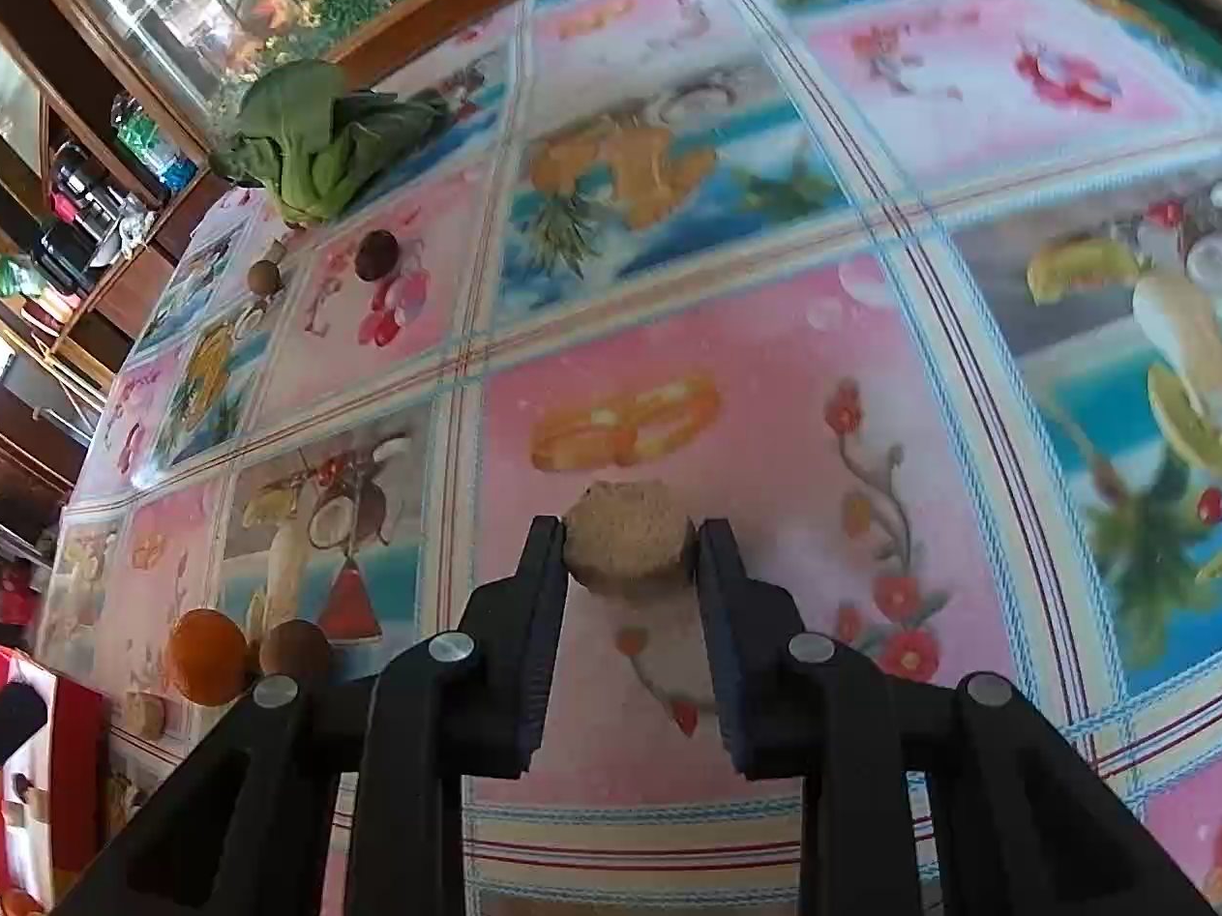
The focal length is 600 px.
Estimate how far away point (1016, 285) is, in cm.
12.4
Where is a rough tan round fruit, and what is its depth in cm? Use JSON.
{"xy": [630, 536], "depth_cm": 11.2}
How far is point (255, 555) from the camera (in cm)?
18.7
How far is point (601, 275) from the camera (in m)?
0.186
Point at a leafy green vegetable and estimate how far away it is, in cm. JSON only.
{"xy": [318, 135], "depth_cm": 28.4}
